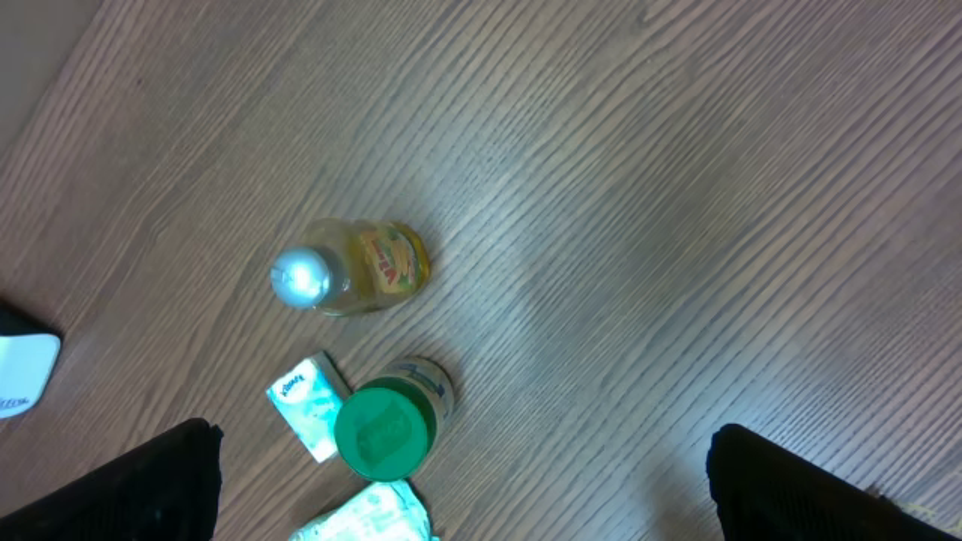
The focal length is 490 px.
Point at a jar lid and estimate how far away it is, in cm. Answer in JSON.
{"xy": [382, 438], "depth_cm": 32.5}
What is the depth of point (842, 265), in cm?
34.7
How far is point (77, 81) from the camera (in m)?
0.439
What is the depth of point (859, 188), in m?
0.342
